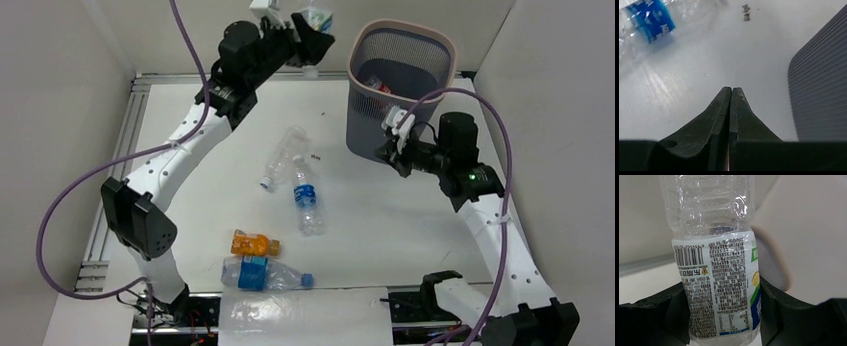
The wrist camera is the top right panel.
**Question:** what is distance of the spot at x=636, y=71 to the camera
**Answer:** Close to 384 mm.

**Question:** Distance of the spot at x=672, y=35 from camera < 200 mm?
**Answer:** no

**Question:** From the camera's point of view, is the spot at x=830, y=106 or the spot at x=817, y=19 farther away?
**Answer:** I'd go with the spot at x=817, y=19.

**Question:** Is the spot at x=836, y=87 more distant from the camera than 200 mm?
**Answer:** yes

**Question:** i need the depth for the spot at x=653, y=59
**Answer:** The camera is 391 mm from the spot at x=653, y=59.

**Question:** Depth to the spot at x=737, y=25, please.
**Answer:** 428 mm, roughly.

